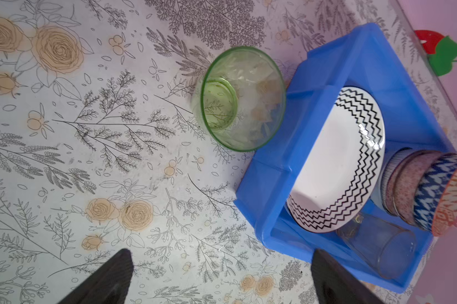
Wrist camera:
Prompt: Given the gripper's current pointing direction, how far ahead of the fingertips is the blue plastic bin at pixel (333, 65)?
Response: 0.162 m.

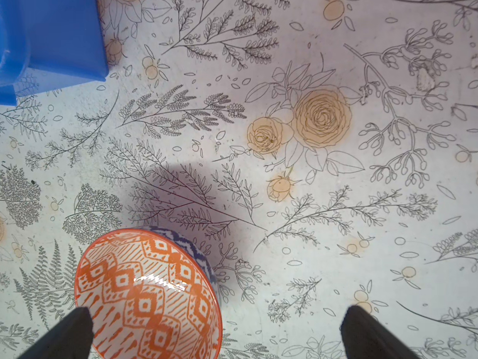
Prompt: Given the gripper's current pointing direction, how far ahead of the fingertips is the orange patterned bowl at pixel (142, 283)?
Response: 0.108 m.

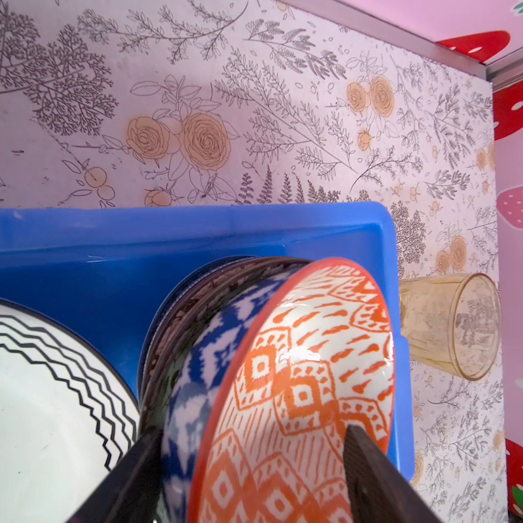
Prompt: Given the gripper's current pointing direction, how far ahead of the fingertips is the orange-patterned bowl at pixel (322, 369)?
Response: 0.042 m.

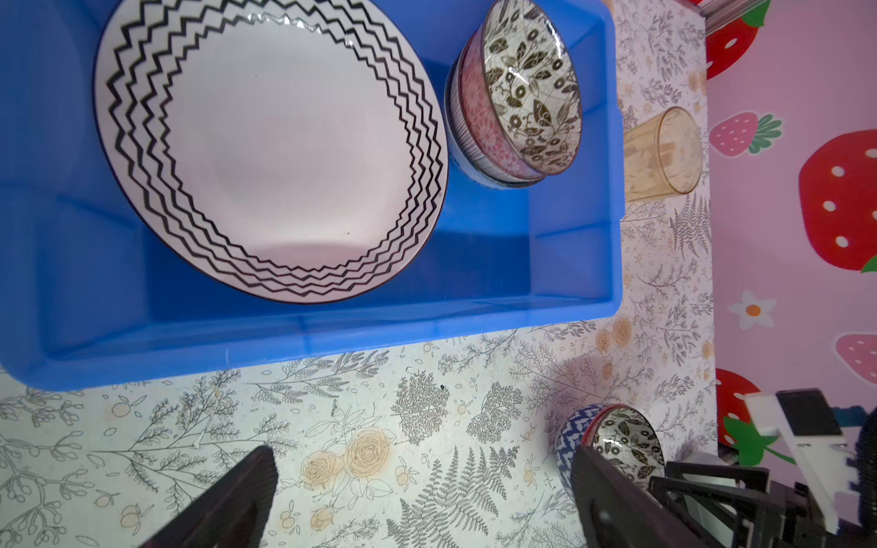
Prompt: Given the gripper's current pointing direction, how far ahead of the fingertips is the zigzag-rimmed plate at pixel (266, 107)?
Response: 0.188 m.

